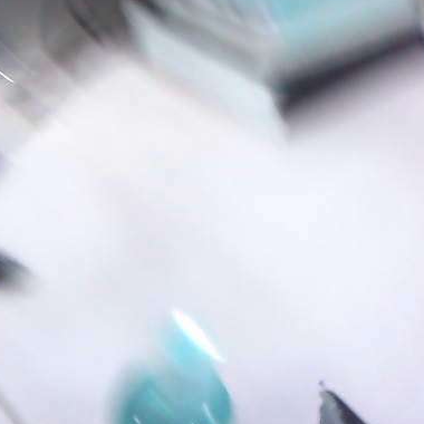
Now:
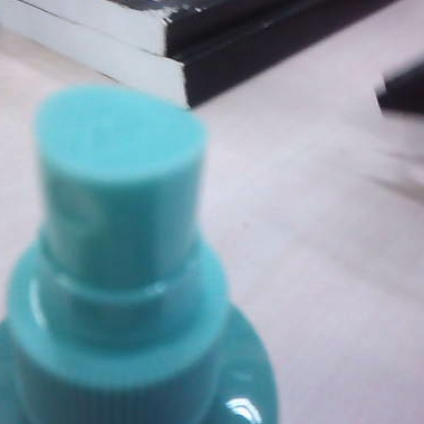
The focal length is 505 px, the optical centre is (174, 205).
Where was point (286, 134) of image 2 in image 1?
[339, 159]
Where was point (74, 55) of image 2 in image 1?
[204, 89]
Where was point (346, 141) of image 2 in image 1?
[372, 166]
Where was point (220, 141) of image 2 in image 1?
[302, 158]
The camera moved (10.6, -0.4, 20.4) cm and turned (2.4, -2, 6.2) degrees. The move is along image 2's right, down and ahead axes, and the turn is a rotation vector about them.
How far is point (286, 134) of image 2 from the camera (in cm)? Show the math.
In image 1: (339, 159)
Lens distortion: small
Without the rotation = (339, 159) rotated by (-2.4, 2, -6.2) degrees = (353, 161)
Shift in x = 353 - 286 = 67 px
Pixels from centre = 353 - 174 = 179 px
Depth = (focal length · move right - pixels from centre · move ahead) / shift = (505 · 10.6 - 179 · 20.4) / 67 = (5353 - 3651.6) / 67 = 1701.4 / 67 = 25.4 cm
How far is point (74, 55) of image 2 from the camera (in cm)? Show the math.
In image 1: (204, 89)
Lens distortion: small
Without the rotation = (204, 89) rotated by (-2.4, 2, -6.2) degrees = (210, 107)
Shift in x = 210 - 74 = 136 px
Pixels from centre = 210 - 174 = 36 px
Depth = (focal length · move right - pixels from centre · move ahead) / shift = (505 · 10.6 - 36 · 20.4) / 136 = (5353 - 734.4) / 136 = 4618.6 / 136 = 34.0 cm
